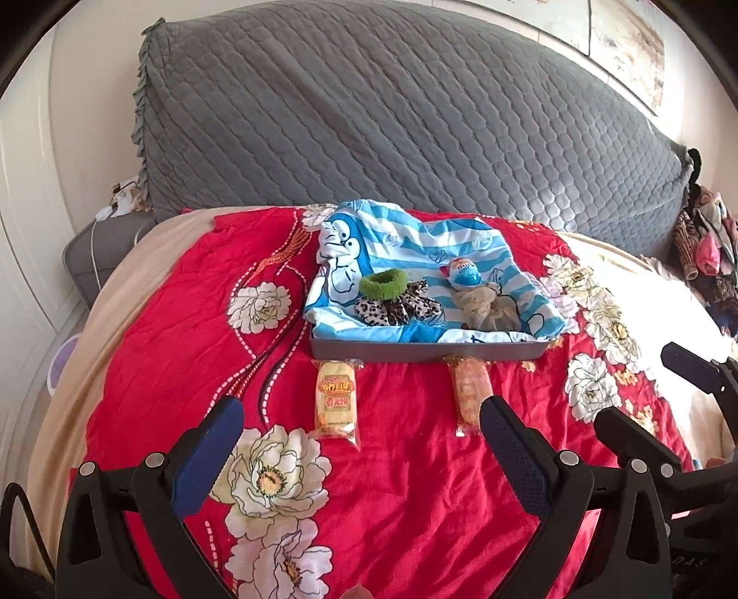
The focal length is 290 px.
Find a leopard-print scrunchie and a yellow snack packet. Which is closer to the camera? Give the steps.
Leopard-print scrunchie: pixel (396, 308), depth: about 35.4 cm
Yellow snack packet: pixel (336, 401), depth: about 26.9 cm
Depths: 26.9 < 35.4
Closer to the camera: yellow snack packet
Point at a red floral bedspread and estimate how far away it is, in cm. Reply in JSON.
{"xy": [392, 483], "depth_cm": 23.2}
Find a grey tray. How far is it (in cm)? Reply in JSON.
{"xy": [425, 352], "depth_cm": 31.9}
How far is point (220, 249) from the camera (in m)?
0.437
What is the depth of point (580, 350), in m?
0.322
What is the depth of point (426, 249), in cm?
45.0
